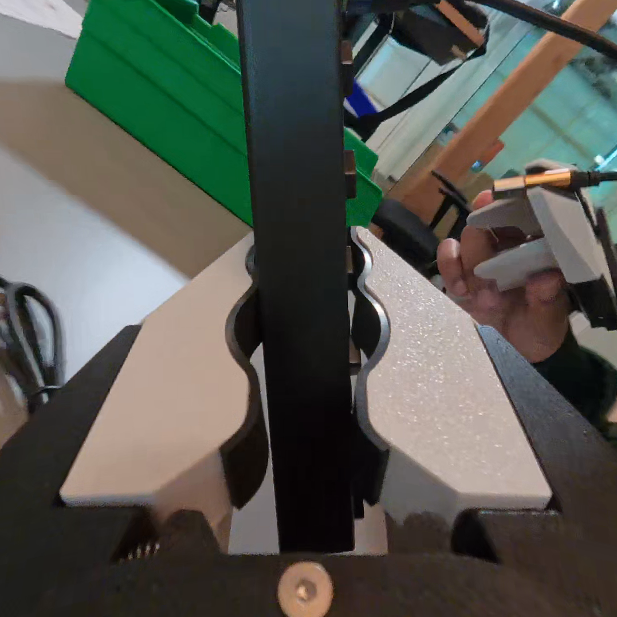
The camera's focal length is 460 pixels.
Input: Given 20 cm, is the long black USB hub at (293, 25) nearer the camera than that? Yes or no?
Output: yes
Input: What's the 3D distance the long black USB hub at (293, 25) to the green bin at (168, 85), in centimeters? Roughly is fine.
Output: 33 cm
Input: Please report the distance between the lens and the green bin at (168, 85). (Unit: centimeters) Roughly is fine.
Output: 36 cm
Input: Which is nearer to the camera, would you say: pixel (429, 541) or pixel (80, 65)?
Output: pixel (429, 541)
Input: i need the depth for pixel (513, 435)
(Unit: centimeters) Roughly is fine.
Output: 7 cm
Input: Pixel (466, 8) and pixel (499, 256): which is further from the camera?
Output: pixel (466, 8)
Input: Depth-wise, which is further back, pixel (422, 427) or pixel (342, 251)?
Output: pixel (342, 251)
